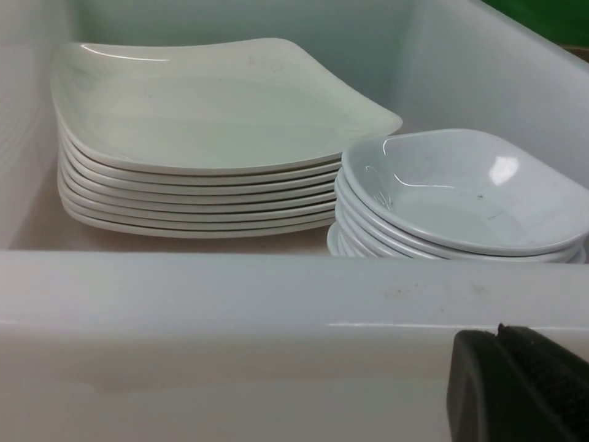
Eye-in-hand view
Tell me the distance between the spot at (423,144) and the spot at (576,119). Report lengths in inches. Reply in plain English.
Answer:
The distance from the spot at (423,144) to the spot at (576,119) is 3.4 inches.
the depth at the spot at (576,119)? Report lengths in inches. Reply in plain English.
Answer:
From where the picture was taken, the spot at (576,119) is about 12.8 inches away.
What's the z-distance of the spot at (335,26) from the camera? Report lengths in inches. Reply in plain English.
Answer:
The camera depth at the spot at (335,26) is 21.9 inches.
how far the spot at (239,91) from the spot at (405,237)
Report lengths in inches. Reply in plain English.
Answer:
Between the spot at (239,91) and the spot at (405,237), the distance is 11.0 inches.
